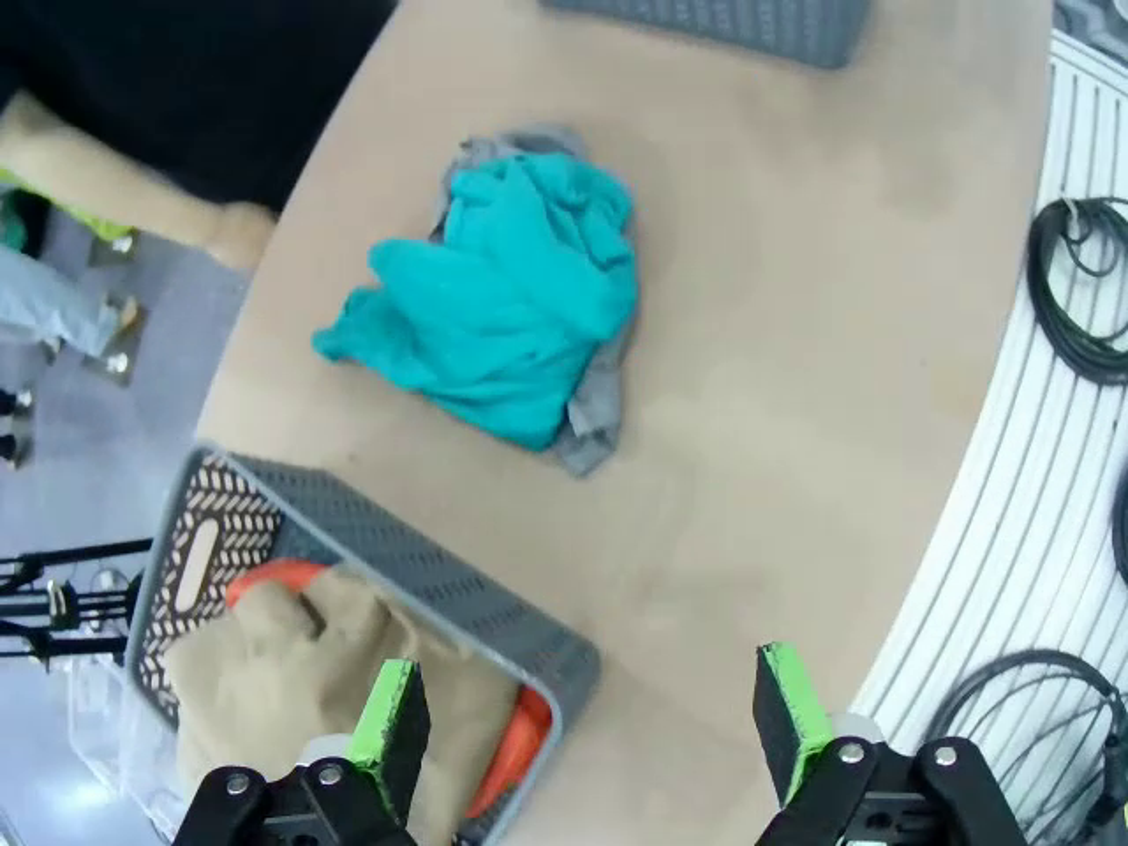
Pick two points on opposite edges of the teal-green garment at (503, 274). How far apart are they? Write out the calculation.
True span ~ 18.4 cm
Endpoints: (428, 396), (576, 159)
Span in pixels = sqrt((576 - 428)**2 + (396 - 159)**2) = 279 px
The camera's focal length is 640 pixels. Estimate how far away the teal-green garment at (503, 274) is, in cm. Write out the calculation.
Depth = focal length * true span / span in pixels = 640 * 18.4 / 279 = 42.2 cm
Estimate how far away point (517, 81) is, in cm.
46.7
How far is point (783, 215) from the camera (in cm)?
40.7
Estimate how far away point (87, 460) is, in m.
1.831
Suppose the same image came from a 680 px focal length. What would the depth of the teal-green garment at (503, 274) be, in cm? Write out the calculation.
Depth = focal length * true span / span in pixels = 680 * 18.4 / 279 = 44.8 cm
